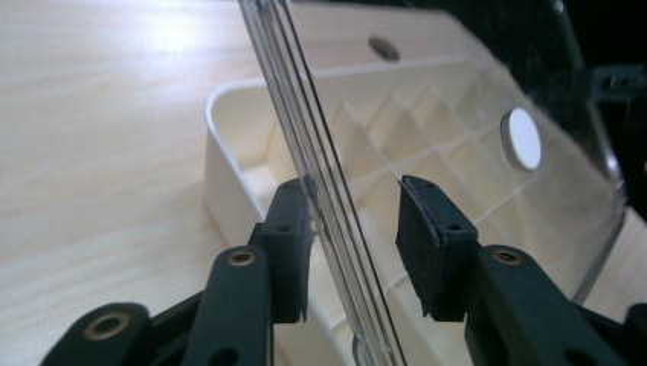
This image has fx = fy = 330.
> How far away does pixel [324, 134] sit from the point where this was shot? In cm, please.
Looks like 8.2 centimetres.
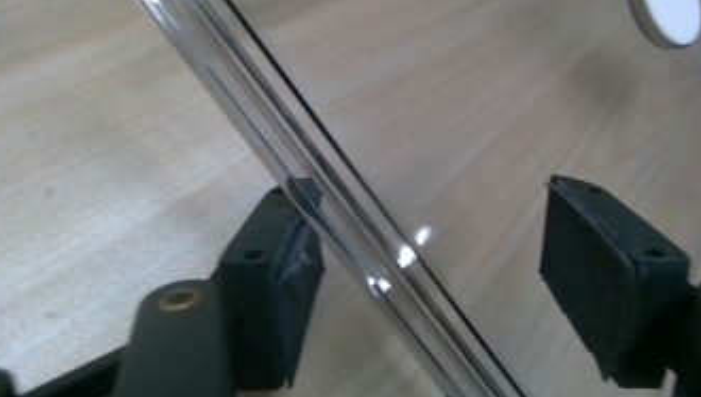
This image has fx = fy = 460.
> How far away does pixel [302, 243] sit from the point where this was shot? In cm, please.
Looks like 8.3 centimetres.
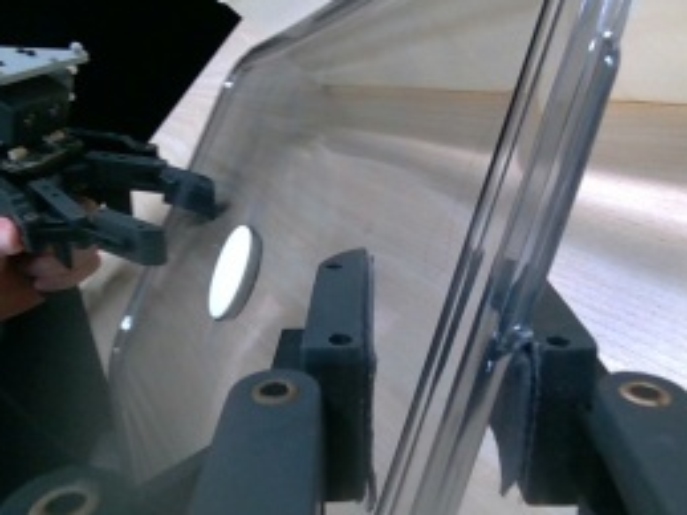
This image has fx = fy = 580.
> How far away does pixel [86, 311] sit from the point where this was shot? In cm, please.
Looks like 45.0 centimetres.
